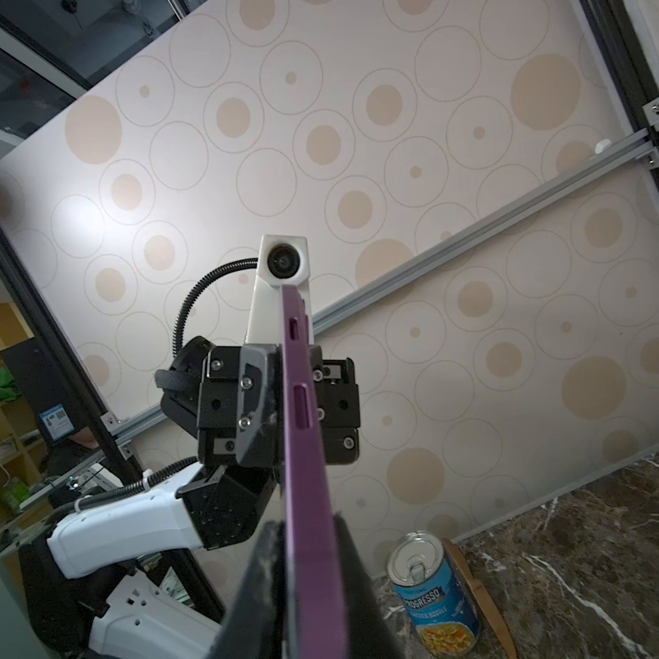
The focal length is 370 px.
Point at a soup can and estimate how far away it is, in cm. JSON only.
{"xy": [421, 573], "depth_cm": 46.5}
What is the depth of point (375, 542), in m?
0.699
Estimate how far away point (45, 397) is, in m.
0.835
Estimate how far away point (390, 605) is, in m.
0.581
